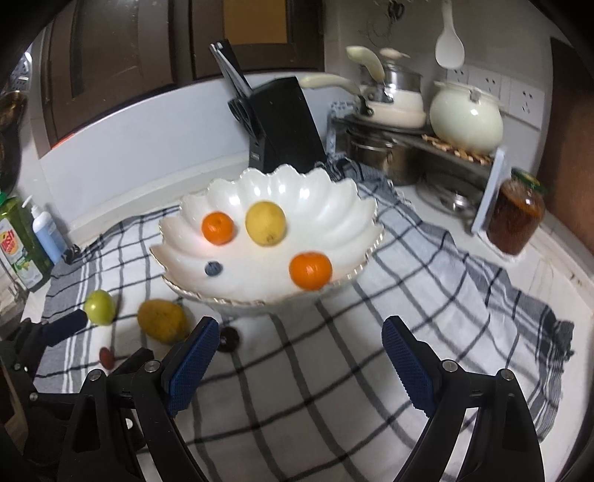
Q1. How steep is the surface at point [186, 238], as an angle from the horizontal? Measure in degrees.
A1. 53 degrees.

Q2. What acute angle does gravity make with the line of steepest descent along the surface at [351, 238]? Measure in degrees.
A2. 43 degrees.

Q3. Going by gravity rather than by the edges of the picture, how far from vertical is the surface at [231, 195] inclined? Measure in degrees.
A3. 37 degrees.

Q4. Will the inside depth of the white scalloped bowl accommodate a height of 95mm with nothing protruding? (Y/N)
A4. N.

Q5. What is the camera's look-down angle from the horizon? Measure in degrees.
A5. 39 degrees.

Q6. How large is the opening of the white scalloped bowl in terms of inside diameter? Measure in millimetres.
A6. 273mm.

